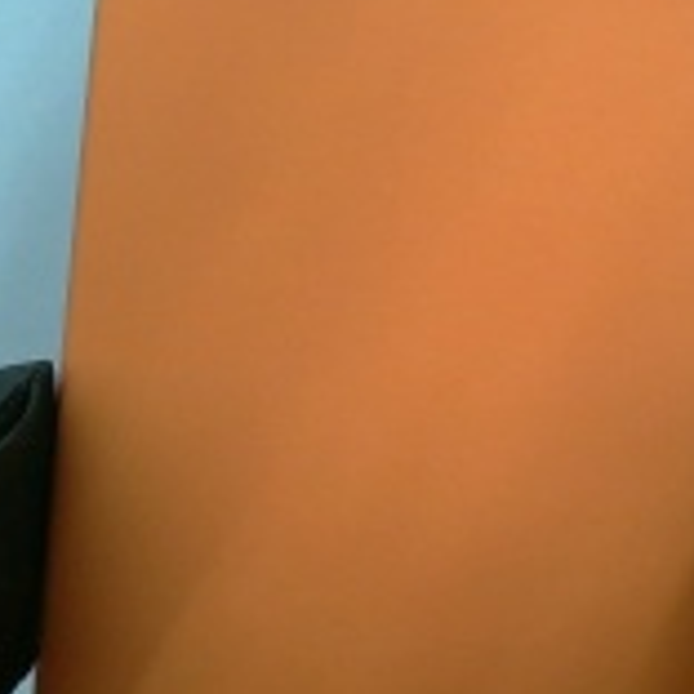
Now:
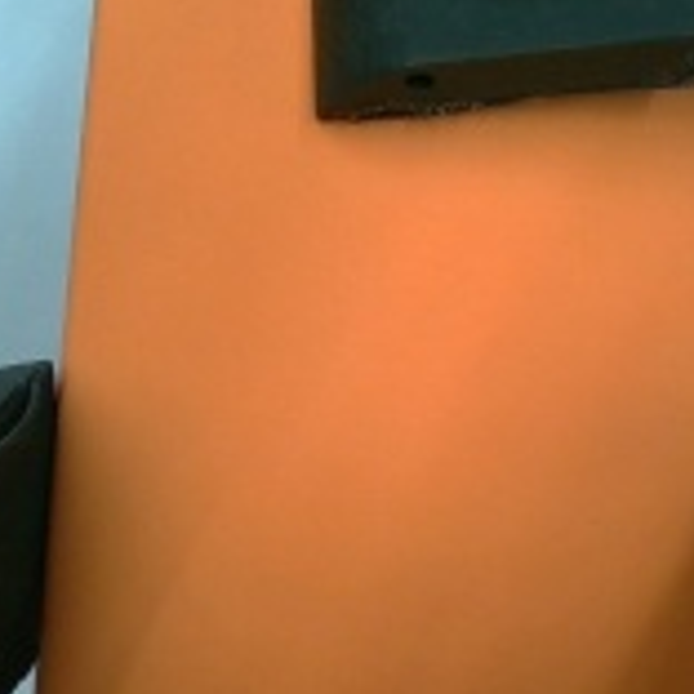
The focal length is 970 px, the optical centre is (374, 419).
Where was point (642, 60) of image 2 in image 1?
moved
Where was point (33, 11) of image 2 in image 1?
out of view
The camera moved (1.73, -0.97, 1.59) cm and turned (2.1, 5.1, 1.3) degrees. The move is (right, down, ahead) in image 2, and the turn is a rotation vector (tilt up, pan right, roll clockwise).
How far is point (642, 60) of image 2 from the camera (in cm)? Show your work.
Match in image 1: it moved, so can't triangulate
Depth ≈ 9.1 cm
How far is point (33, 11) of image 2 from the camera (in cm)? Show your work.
Match in image 1: out of view, so can't triangulate
Depth ≈ 21.4 cm
